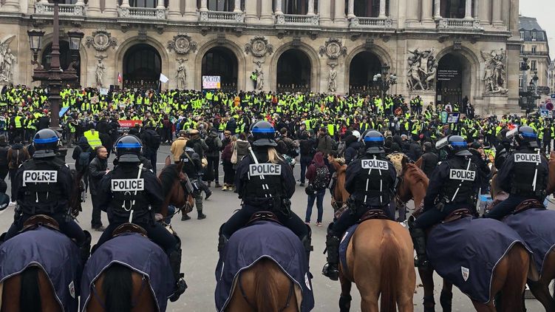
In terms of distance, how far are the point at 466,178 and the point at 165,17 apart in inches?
1490

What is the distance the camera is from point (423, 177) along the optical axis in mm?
8367

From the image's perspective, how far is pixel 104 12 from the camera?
139 feet

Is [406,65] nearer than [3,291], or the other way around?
[3,291]

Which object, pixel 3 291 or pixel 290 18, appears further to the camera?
pixel 290 18

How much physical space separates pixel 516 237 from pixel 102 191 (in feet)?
14.0

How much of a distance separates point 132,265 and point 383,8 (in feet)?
139

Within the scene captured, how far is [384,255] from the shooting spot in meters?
6.41

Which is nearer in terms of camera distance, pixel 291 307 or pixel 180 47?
pixel 291 307

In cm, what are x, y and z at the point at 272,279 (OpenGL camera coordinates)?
(-5, -110, -574)

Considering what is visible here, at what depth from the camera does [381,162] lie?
7309mm

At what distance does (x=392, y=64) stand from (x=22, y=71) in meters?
24.9

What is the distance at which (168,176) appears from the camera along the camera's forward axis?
7.29 meters

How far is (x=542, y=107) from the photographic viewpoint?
1107 inches

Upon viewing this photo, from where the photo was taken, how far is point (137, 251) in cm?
578

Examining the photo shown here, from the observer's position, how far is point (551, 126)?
98.9 ft

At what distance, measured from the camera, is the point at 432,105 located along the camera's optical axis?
43.3 metres

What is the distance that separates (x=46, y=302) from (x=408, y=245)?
352cm

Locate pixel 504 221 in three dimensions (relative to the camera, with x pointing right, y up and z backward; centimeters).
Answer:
(278, -80, -785)

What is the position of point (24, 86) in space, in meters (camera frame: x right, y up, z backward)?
(-14.64, 4.05, -37.12)

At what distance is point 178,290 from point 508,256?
3383 millimetres

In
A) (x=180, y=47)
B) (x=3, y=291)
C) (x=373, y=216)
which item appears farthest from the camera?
(x=180, y=47)

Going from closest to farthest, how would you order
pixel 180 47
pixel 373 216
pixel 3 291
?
pixel 3 291
pixel 373 216
pixel 180 47
